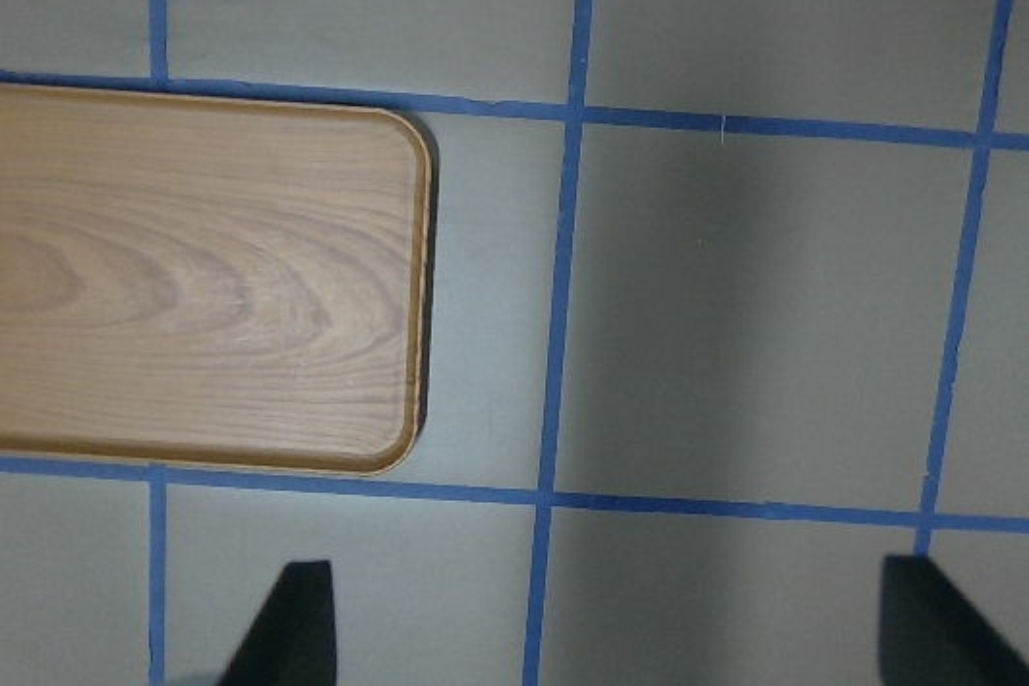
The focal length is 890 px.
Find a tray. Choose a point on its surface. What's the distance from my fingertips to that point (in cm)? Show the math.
Where the fingertips would meet: at (600, 579), depth ≈ 16.0 cm
Tray: at (169, 277), depth ≈ 53.5 cm
Ahead = object depth − fingertip depth = 53.5 − 16.0 = 37.5 cm
Right of the fingertips ≈ -23.0 cm
Down from the fingertips ≈ -4.4 cm
Distance = √(ahead² + right² + down²) = √(37.5² + (-23.0)² + (-4.4)²) = 44.2 cm
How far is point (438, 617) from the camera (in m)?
0.57
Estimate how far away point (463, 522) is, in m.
0.56
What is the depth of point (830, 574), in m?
0.57
